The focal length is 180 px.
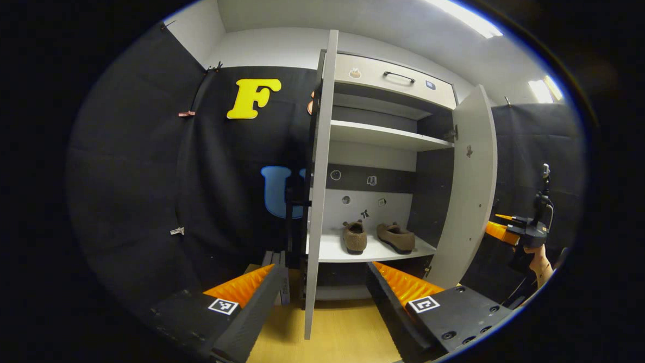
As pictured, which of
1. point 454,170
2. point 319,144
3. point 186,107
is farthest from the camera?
point 186,107

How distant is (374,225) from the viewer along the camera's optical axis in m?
0.775

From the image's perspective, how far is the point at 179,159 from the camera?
0.712 m

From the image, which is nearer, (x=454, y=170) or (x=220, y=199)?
(x=454, y=170)

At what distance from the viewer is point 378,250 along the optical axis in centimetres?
54.8

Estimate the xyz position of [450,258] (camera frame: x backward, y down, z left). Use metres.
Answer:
(-0.415, 0.294, -0.433)

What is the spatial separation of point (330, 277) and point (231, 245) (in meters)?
0.621

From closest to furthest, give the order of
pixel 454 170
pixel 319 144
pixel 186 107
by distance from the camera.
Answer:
pixel 319 144, pixel 454 170, pixel 186 107

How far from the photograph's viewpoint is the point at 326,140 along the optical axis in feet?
0.699

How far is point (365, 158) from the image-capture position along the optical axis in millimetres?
752

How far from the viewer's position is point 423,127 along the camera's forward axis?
0.698 m

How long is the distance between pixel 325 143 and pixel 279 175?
742 mm

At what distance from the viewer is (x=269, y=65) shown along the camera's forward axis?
0.845 metres

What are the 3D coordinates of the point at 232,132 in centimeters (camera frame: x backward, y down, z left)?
(-83.7, -30.7, 49.6)

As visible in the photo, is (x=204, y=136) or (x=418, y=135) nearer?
(x=418, y=135)

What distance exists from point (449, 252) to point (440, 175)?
13.20 inches

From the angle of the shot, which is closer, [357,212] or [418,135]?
[418,135]

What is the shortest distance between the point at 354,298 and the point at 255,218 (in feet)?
2.255

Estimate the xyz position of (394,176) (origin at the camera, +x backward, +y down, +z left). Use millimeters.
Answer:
(-763, -25, -338)

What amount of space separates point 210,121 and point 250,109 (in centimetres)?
24.9

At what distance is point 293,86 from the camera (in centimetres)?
90.1

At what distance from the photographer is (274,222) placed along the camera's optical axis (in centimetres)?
92.8

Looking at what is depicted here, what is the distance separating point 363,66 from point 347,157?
0.438 meters
